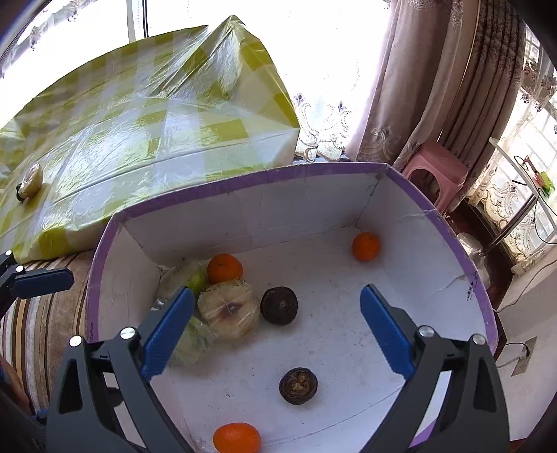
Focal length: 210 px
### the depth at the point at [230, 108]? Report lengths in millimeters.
275 mm

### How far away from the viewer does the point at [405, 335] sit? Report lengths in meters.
0.064 m

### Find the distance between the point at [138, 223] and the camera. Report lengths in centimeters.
17.2 cm

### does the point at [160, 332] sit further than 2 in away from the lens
yes

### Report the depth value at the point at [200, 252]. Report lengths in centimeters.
24.3 cm

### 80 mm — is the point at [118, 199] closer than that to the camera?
no

